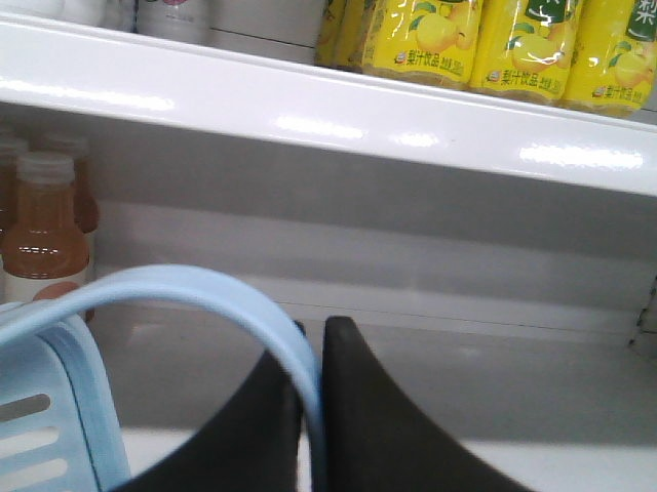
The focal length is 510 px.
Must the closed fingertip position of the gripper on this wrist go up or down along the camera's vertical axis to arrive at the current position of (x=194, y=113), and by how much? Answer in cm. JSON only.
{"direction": "up", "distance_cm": 7.4}

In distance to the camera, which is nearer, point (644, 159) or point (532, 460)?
point (644, 159)

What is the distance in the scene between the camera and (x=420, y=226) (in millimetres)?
605

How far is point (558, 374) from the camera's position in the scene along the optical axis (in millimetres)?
600

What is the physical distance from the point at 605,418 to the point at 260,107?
525 mm

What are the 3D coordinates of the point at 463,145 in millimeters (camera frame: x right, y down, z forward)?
(65, -34, 222)

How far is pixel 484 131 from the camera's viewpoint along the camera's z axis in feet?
0.731

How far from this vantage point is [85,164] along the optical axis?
494 mm

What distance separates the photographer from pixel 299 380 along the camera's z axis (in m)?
0.087

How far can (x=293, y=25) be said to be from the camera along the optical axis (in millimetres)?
516

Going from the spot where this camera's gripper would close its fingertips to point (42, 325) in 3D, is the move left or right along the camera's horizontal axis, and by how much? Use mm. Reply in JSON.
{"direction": "left", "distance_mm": 65}

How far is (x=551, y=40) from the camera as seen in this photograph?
29.4 cm

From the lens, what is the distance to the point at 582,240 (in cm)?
64.2

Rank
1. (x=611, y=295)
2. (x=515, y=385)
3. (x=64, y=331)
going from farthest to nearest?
(x=611, y=295)
(x=515, y=385)
(x=64, y=331)

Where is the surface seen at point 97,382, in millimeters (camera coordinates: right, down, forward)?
(-79, 58, 184)

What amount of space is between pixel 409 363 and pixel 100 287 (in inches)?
19.62

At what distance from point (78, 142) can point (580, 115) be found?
41.9cm

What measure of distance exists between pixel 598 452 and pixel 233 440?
0.528 metres

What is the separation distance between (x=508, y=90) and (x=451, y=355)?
37.3cm

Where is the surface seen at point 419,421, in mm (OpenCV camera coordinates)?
(15, 30, 75)

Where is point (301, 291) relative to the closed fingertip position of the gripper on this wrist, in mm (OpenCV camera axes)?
(-18, 54, 492)

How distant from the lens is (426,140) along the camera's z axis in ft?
0.719

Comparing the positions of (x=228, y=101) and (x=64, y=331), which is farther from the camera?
(x=228, y=101)

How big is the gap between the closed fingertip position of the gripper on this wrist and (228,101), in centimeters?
12.3

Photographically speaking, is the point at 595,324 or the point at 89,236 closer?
the point at 89,236

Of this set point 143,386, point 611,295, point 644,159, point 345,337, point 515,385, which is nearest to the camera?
point 345,337

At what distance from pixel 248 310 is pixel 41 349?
121 millimetres
